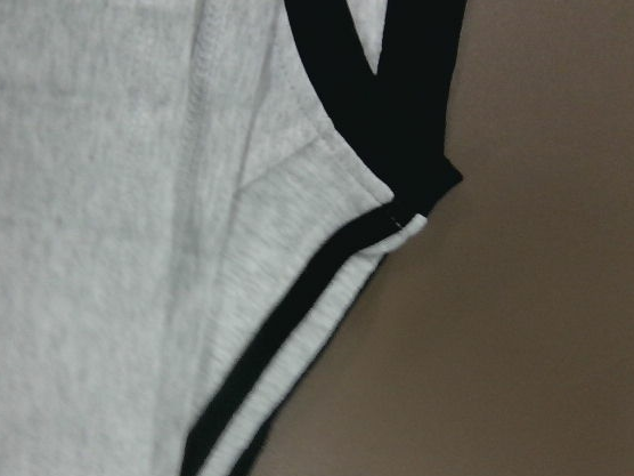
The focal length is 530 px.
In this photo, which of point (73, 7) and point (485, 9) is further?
point (485, 9)

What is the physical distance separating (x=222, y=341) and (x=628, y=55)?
0.627ft

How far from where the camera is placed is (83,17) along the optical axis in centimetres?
15.9

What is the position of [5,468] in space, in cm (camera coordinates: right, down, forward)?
(-10.7, 7.9, 18.0)

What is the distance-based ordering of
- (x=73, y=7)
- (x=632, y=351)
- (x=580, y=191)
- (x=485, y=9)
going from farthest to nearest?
(x=632, y=351)
(x=580, y=191)
(x=485, y=9)
(x=73, y=7)

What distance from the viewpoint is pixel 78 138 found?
0.540 ft

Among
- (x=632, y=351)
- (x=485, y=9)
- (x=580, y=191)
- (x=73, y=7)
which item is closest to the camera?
(x=73, y=7)

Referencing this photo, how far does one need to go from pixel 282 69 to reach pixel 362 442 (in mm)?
147

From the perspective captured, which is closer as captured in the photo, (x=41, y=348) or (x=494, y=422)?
(x=41, y=348)

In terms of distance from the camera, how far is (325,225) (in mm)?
190

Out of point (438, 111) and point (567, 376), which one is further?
point (567, 376)

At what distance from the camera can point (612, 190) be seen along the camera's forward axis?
8.51 inches

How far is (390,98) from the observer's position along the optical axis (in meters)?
0.185

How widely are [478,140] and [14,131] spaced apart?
0.517ft

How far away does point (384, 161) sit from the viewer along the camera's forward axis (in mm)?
188

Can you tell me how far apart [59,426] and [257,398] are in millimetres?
68

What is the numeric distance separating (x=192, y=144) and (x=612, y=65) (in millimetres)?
164

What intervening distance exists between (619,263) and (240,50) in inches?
6.99

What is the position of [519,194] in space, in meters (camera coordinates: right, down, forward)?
(0.079, -0.017, 0.206)

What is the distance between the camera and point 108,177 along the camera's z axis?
16.9 cm

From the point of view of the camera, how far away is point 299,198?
0.186 metres

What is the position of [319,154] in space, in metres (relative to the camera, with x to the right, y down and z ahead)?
(0.001, -0.029, 0.184)

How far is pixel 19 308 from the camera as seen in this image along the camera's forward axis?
170 mm
